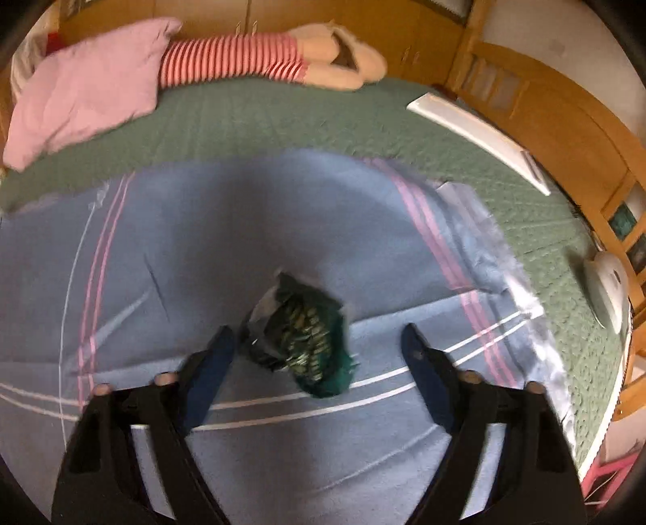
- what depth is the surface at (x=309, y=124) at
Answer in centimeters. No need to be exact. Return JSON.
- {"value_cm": 38}
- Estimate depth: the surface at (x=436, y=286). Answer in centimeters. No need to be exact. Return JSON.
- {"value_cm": 22}
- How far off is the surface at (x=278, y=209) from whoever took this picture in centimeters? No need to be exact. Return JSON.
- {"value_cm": 24}
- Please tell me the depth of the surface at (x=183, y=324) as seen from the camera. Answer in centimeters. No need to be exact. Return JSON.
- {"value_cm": 16}
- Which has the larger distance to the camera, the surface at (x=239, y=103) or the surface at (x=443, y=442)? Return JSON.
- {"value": "surface at (x=239, y=103)"}
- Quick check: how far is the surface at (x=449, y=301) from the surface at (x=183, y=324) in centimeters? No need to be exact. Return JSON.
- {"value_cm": 23}
